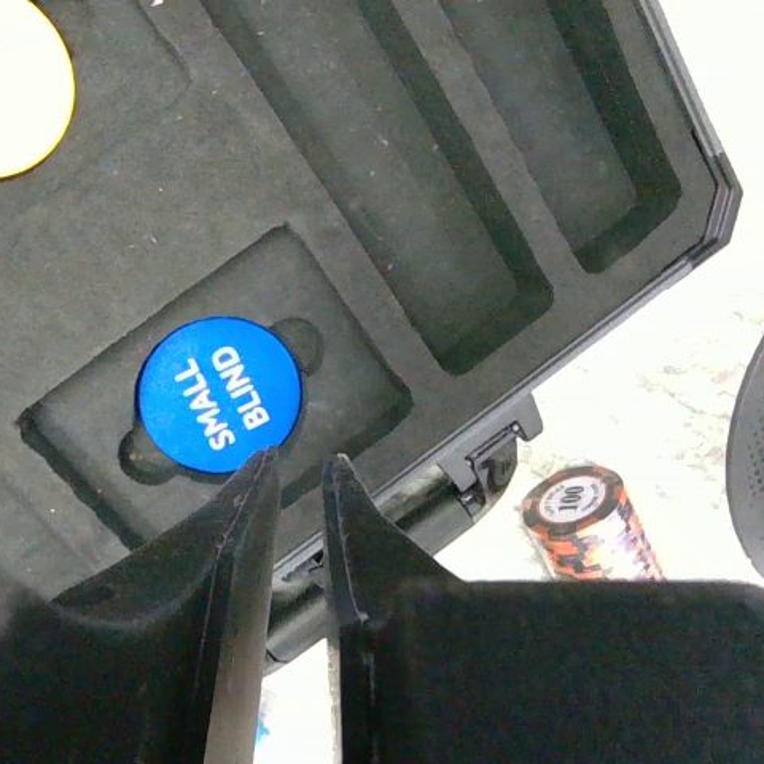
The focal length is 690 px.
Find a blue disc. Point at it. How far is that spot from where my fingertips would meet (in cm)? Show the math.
Where the fingertips would meet: at (297, 466), depth ≈ 14.9 cm
Blue disc: at (218, 395), depth ≈ 20.3 cm
Forward = object depth − fingertip depth = 20.3 − 14.9 = 5.4 cm
Right of the fingertips ≈ -2.5 cm
Down from the fingertips ≈ -1.4 cm
Total distance = √(forward² + right² + down²) = √(5.4² + (-2.5)² + (-1.4)²) = 6.1 cm
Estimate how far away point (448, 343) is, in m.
0.223
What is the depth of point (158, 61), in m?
0.176
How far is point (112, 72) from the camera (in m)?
0.176
